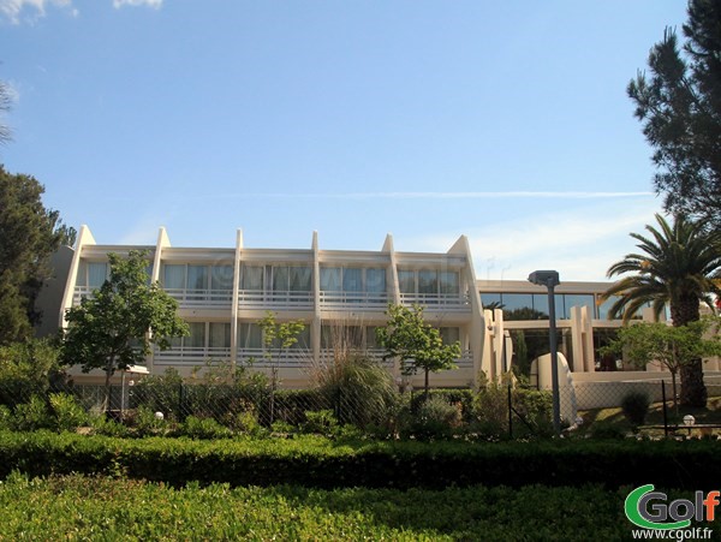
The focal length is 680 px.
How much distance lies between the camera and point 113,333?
72.6 feet

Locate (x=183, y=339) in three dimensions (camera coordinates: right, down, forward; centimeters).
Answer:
(-815, 315, 3105)

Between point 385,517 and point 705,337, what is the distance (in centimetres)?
3324

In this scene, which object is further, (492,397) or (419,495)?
(492,397)

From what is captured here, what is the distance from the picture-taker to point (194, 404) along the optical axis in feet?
45.9

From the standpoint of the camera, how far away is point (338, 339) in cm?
1552

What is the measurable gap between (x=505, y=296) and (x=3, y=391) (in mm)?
35619

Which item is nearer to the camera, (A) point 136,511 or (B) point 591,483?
(A) point 136,511

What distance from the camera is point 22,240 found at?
29.6 metres

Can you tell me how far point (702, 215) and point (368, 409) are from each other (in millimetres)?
7145

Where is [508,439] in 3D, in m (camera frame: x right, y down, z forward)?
(2.10, 2.38, 9.55)

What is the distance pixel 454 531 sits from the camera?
5121mm

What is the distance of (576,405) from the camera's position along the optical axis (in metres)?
25.1

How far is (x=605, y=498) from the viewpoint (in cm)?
602

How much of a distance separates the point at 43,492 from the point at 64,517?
1524 millimetres

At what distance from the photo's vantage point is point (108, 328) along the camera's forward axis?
856 inches

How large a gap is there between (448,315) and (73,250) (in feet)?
61.8

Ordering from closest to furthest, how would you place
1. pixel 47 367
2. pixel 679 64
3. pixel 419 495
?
1. pixel 419 495
2. pixel 679 64
3. pixel 47 367

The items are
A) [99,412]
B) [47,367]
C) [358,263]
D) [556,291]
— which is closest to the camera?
[99,412]

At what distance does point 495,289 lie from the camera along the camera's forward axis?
44.4 m

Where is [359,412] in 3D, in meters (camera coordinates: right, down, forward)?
(-0.01, 2.89, 13.77)

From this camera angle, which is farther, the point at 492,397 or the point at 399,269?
the point at 399,269

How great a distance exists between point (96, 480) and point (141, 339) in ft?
52.2
